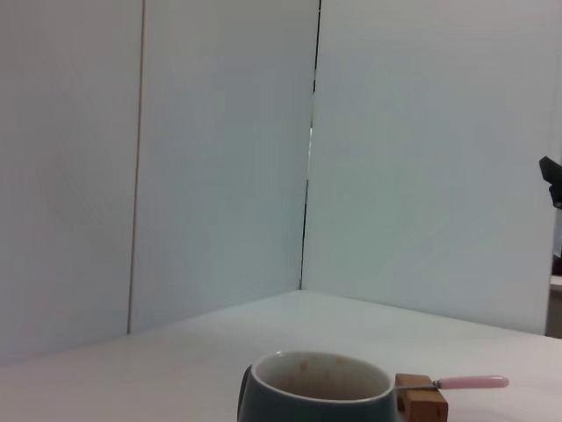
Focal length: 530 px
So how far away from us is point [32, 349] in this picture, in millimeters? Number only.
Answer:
552
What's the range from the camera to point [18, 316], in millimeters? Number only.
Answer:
535
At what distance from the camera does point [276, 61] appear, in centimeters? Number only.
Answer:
86.2
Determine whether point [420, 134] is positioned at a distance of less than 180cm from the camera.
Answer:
yes
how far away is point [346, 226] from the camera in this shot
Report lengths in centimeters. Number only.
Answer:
94.2
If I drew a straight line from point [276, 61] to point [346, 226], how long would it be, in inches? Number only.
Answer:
12.0
